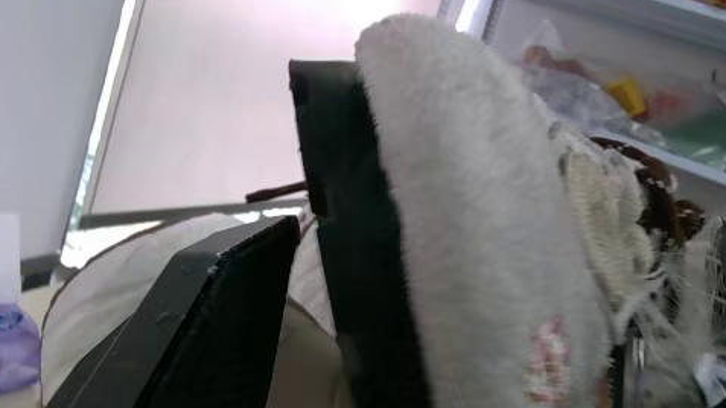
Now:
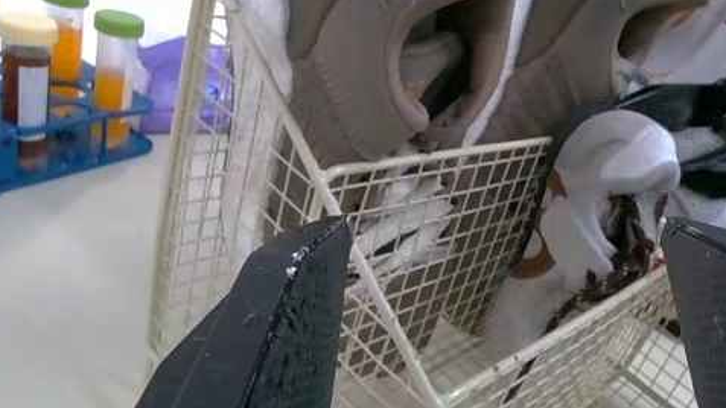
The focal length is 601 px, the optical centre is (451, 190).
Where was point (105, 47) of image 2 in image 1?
out of view
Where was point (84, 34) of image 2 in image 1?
out of view
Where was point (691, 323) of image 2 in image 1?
on the gripper
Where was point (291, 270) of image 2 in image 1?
on the gripper
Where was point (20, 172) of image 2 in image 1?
out of view
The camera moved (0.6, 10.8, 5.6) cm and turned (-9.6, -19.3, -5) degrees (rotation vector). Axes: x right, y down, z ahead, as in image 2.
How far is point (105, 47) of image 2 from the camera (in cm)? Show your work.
Match in image 1: out of view, so can't triangulate
Depth ≈ 45.6 cm
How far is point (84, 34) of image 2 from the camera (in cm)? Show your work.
Match in image 1: out of view, so can't triangulate
Depth ≈ 49.1 cm
